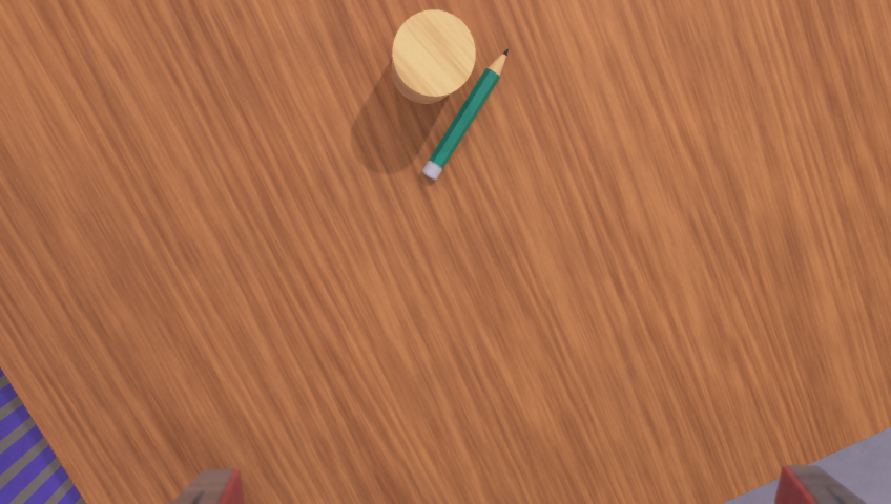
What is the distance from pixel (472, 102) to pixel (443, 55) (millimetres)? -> Approx. 72 millimetres
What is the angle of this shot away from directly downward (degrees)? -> Approx. 12°
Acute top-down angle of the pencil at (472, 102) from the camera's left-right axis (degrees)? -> Approx. 58°
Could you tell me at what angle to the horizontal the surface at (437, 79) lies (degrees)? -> Approx. 0°
